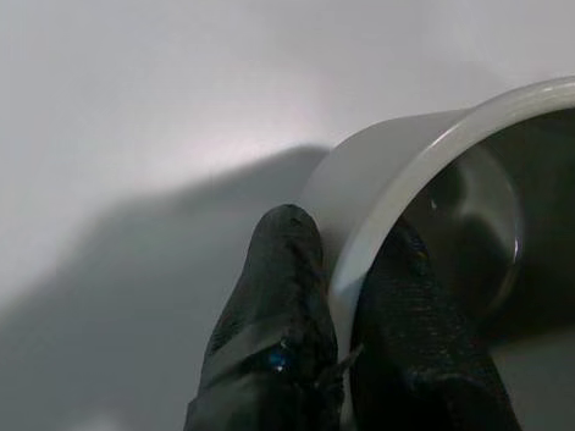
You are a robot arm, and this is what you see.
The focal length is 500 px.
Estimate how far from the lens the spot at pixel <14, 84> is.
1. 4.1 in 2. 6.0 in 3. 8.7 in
2
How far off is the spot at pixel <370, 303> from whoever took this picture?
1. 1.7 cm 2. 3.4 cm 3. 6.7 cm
3
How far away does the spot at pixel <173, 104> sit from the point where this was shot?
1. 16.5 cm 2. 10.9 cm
1
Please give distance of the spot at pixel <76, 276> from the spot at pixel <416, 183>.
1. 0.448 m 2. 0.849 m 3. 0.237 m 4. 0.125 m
4
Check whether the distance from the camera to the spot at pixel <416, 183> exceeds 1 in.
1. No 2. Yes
2
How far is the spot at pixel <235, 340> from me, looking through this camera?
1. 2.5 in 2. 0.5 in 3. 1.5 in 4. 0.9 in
1
